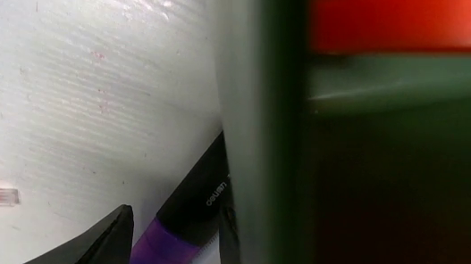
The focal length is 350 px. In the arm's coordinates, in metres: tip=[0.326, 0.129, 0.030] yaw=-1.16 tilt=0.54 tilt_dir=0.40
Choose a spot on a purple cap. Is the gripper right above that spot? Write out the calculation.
Purple cap: pixel (160, 254)
Going straight down, the gripper lands at: (175, 207)
Error right in the image ≈ -0.007 m
Error up in the image ≈ -0.024 m
Image right, in the arm's axes = (cos(yaw), sin(yaw)) = (cos(-1.16), sin(-1.16)) = (0.399, -0.917)
Image up, in the arm's axes = (-sin(yaw), cos(yaw)) = (0.917, 0.399)
Move = error right · image right + error up · image up = -0.007 · (0.399, -0.917) + (-0.024) · (0.917, 0.399) = (-0.025, -0.003) m
Target = tip + move = (0.326, 0.129) + (-0.025, -0.003) = (0.301, 0.126) m
Distance to move = √((-0.025)² + (-0.003)²) = 0.025 m
Lined up (within 0.02 m)? 0.025 ≥ 0.02, so no
